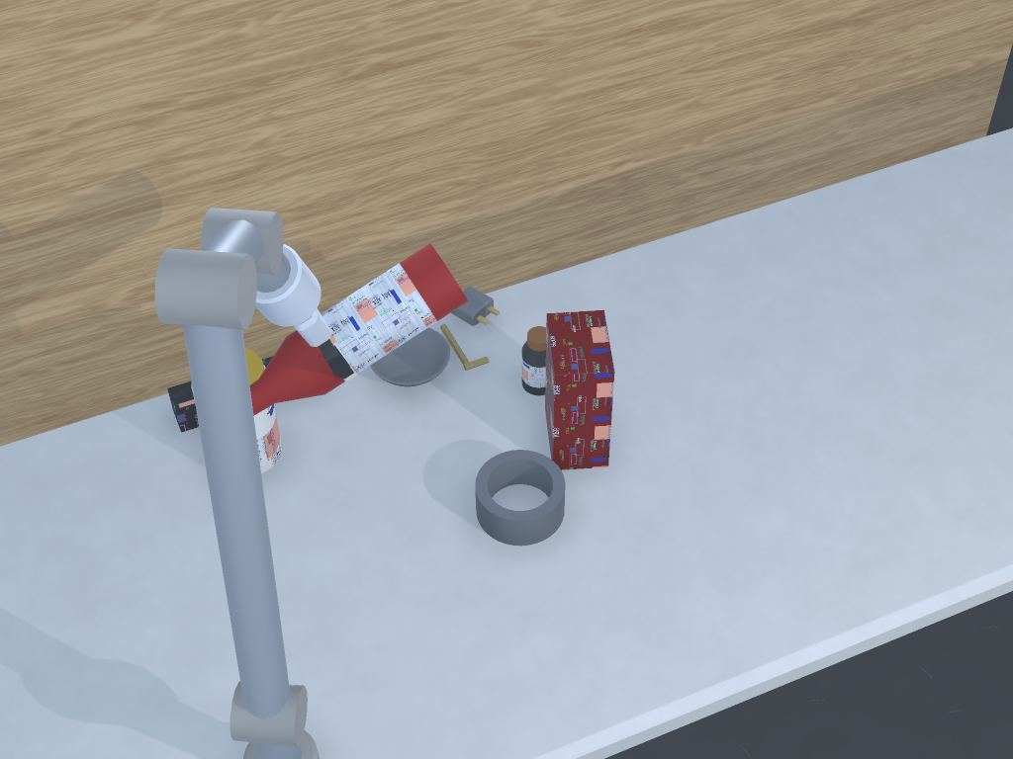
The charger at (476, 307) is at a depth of 1.97 meters.
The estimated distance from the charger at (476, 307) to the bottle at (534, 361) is 0.15 meters.
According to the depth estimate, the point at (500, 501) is 1.79 meters from the camera.
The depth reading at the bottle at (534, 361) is 1.86 meters.
